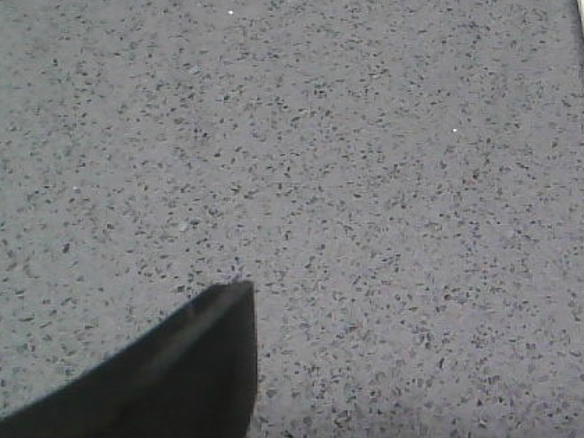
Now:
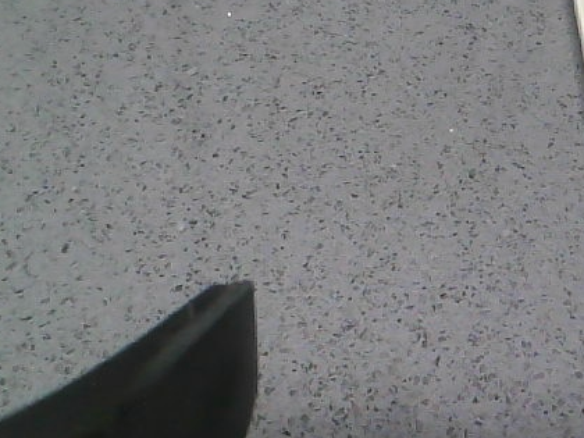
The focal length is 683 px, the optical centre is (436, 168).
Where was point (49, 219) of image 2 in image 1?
[50, 219]
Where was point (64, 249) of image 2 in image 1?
[65, 249]
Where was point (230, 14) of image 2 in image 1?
[231, 12]
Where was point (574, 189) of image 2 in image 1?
[579, 190]
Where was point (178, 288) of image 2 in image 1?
[180, 289]
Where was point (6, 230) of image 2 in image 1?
[6, 230]
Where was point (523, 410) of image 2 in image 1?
[527, 413]
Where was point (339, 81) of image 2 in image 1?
[342, 80]
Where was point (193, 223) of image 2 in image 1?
[195, 223]
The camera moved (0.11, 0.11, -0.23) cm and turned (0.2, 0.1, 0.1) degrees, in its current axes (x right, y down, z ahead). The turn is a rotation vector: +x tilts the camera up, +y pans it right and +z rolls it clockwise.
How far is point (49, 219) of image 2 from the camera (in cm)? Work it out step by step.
In image 1: (50, 219)
Lens distortion: small
With the camera's turn undone = (50, 219) rotated by (-0.2, -0.1, -0.1) degrees = (48, 222)
Shift in y = 222 - 219 = 3 px, too small to triangulate
Depth by eye: about 27.5 cm
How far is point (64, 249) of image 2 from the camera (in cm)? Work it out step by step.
In image 1: (65, 249)
Lens distortion: small
With the camera's turn undone = (65, 249) rotated by (-0.2, -0.1, -0.1) degrees = (63, 252)
Shift in y = 252 - 249 = 3 px, too small to triangulate
Depth by eye: about 26.7 cm
